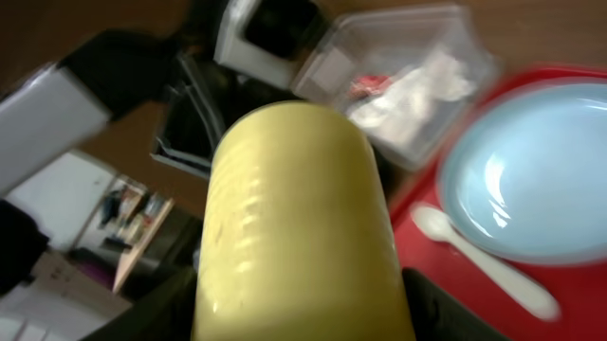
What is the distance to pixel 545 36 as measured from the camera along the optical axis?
14.41 inches

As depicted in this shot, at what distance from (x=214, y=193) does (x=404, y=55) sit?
0.540 m

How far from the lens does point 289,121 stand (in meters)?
0.102

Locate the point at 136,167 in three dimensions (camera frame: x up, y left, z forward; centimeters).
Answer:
(0.5, 37.3, 69.5)

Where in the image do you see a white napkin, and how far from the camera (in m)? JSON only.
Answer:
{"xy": [417, 80], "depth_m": 0.440}

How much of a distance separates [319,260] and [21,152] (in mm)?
291

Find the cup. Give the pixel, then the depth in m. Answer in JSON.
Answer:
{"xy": [295, 218], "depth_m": 0.082}

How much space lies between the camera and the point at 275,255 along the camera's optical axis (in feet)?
0.250

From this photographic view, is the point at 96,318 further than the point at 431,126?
No

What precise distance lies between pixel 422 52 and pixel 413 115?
14.1 centimetres

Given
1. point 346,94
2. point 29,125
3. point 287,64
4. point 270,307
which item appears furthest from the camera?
point 346,94

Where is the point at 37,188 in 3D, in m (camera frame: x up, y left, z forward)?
(-0.141, 2.005, 2.321)

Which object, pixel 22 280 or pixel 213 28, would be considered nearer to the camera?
pixel 213 28

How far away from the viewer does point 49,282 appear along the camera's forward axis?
314 mm

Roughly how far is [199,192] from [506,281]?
0.656 m

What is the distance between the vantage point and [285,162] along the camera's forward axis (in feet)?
0.301

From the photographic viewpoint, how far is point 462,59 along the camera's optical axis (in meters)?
0.382

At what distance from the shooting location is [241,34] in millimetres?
191

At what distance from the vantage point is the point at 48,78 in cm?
22.7
